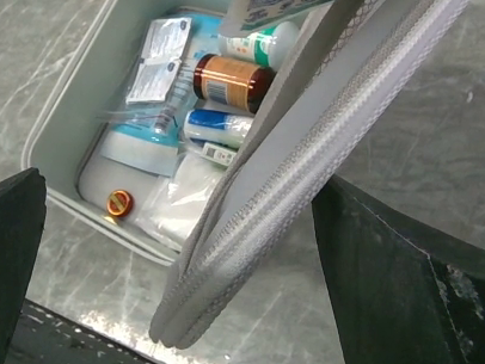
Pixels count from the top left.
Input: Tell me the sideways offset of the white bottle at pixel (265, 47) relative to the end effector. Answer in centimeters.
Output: right by 7 cm
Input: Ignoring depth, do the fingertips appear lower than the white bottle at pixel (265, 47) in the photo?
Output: yes
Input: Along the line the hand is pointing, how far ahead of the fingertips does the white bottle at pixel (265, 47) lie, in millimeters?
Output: 238 mm
